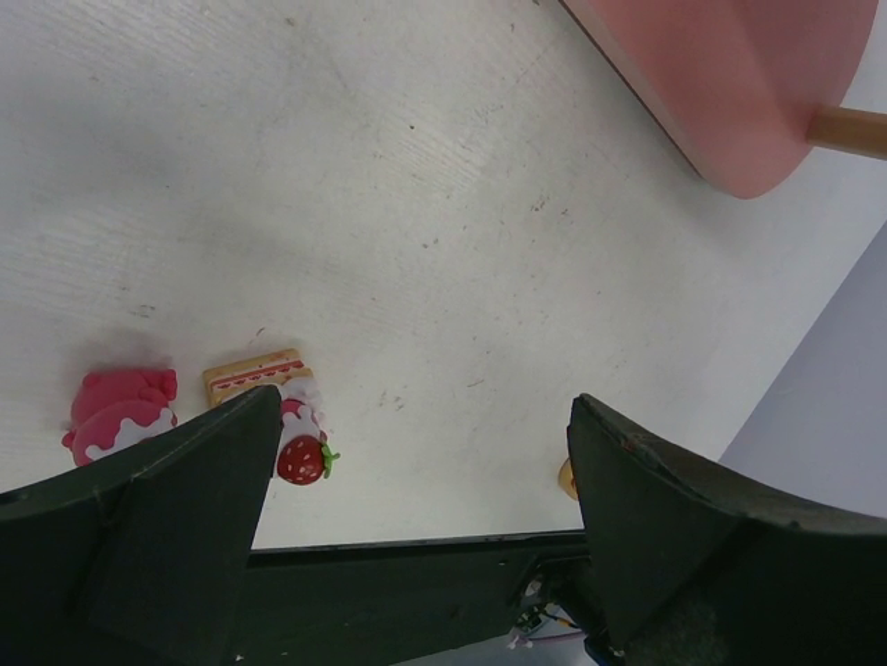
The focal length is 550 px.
Prompt: Would swinging the camera right bring the pink board at <735, 75> closer to the middle of the image?
Response: Yes.

Prompt: In the picture, is moving to the pink board at <735, 75> from the centre a move towards or away from the left edge?
Response: Away from.

